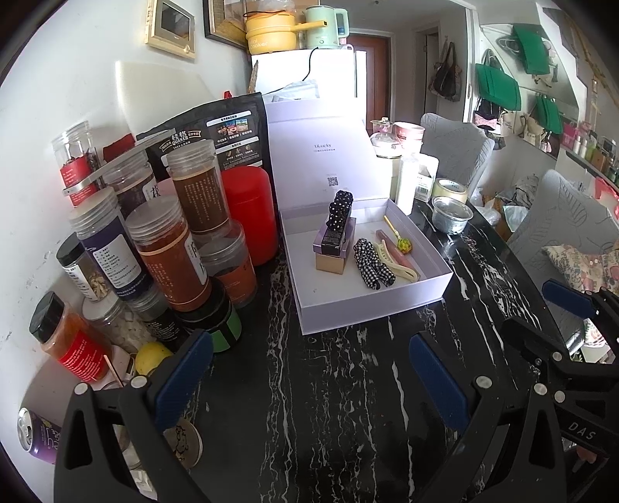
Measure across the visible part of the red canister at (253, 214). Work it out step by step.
True size ≈ 16.2 cm
Edges: (242, 166), (265, 262)
Apparent size = √((265 - 242)² + (262 - 166)²) = 99 px
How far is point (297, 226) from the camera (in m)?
0.449
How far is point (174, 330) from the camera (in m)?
0.263
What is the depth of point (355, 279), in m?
0.366
